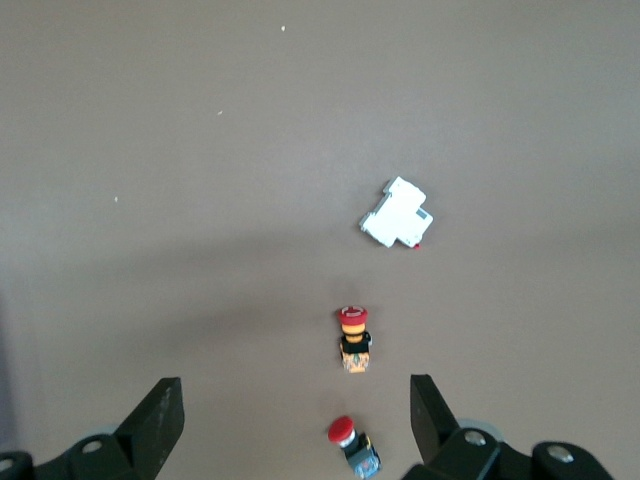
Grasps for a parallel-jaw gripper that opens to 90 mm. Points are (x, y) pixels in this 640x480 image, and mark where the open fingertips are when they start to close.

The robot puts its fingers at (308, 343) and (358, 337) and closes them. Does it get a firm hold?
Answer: No

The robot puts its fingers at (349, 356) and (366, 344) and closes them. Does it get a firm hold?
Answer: No

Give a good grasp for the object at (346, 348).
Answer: [[332, 338], [377, 335]]

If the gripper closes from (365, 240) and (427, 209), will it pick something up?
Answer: Yes

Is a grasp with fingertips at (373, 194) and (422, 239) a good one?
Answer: Yes

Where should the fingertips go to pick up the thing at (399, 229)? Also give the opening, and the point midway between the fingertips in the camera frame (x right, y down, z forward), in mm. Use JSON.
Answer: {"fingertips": [[371, 198], [425, 236]], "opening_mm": 85, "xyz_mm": [97, -30, 491]}

